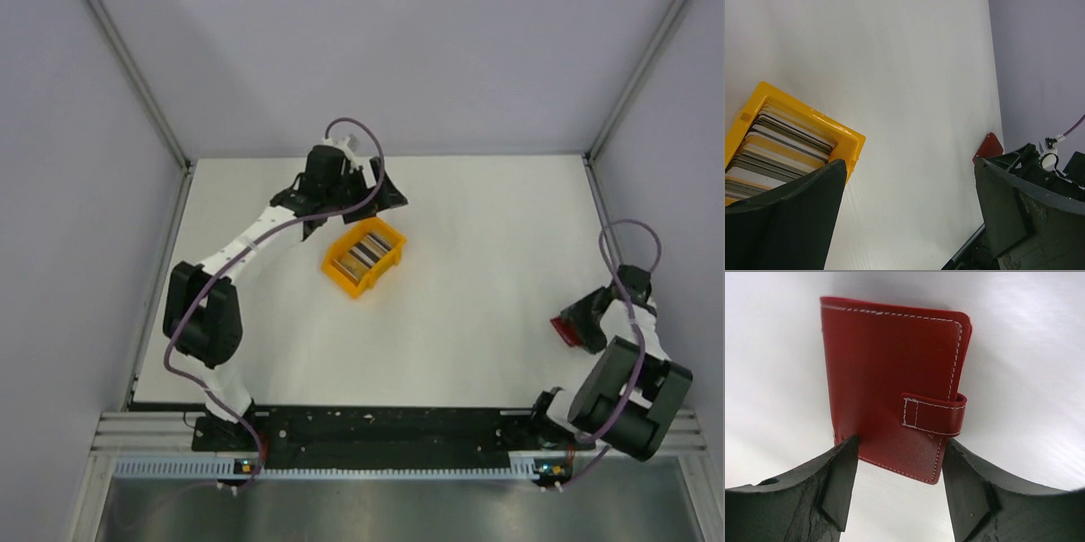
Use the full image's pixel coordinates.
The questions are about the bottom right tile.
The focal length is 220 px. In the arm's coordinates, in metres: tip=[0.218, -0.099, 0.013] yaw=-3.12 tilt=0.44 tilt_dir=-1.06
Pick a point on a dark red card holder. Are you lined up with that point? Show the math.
Dark red card holder: at (888, 374)
Where the gripper would land: (899, 438)
Offset right in the picture ≈ -0.003 m
Offset up in the picture ≈ 0.049 m
Picture right, in the arm's axes = (cos(yaw), sin(yaw)) = (cos(-3.12), sin(-3.12)) = (-1.000, -0.022)
Picture up, in the arm's axes = (-sin(yaw), cos(yaw)) = (0.022, -1.000)
Move = offset right × picture right + offset up × picture up = -0.003 × (-1.000, -0.022) + 0.049 × (0.022, -1.000) = (0.004, -0.049) m
New position = tip + move = (0.218, -0.099) + (0.004, -0.049) = (0.222, -0.148) m
Distance to move = √(0.004² + (-0.049)²) = 0.049 m
Lined up (within 0.02 m)? 0.049 ≥ 0.02, so no
